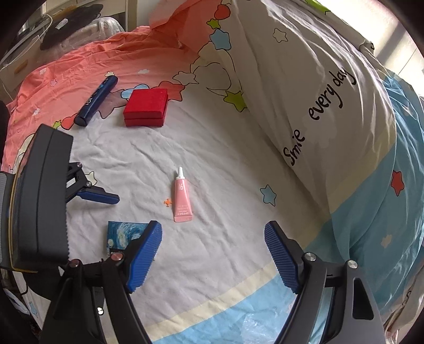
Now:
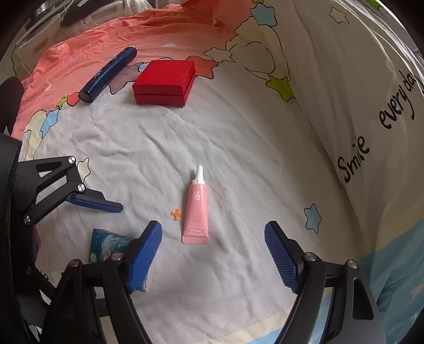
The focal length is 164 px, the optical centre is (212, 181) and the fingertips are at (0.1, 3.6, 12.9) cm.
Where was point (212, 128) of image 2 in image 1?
[185, 140]
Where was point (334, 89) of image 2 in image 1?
[274, 98]
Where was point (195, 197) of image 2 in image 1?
[180, 188]
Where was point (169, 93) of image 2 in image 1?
[151, 117]
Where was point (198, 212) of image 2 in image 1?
[182, 198]
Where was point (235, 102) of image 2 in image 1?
[200, 118]
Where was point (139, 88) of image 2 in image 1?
[128, 114]
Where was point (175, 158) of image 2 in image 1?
[161, 164]
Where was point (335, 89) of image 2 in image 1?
[275, 99]
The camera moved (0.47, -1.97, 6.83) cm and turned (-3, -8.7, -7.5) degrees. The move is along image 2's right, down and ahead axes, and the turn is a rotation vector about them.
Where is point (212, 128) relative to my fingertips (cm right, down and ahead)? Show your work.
In image 1: (185, 140)
Lens distortion: small
With the camera's turn undone = (185, 140) rotated by (3, 8.7, 7.5) degrees = (216, 130)
Parallax in x = 216 - 212 = 4 px, too small to triangulate
Estimated depth ≈ 17.7 cm
Right of the camera ≈ 0.0 cm
Down from the camera ≈ -5.9 cm
From the fingertips = (right, down, depth) - fingertips = (0.0, -5.9, 17.7) - (0.1, 3.6, 12.9) = (-0.1, -9.5, 4.8) cm
If I closed now, would that point be between the fingertips? no
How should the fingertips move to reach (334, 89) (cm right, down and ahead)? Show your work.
In image 1: (274, 98)
Lens distortion: too large to triangulate
Estimated depth ≈ 12.3 cm
Right of the camera ≈ 13.8 cm
Down from the camera ≈ -10.5 cm
From the fingertips = (right, down, depth) - fingertips = (13.8, -10.5, 12.3) - (0.1, 3.6, 12.9) = (13.7, -14.1, -0.6) cm
If I closed now, would that point be between the fingertips? no
